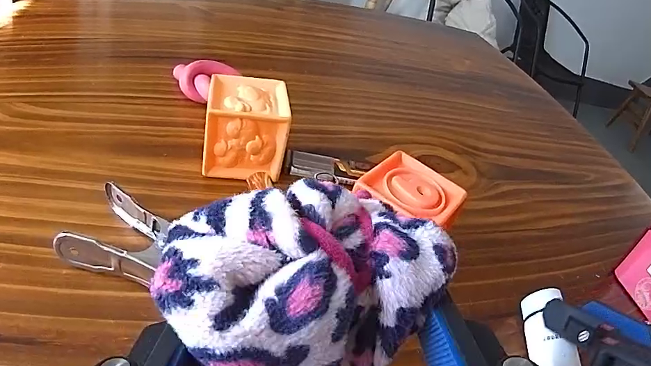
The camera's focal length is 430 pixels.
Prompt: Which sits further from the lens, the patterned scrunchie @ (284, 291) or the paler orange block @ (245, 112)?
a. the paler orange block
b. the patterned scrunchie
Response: a

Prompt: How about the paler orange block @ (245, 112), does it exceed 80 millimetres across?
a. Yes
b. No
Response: b

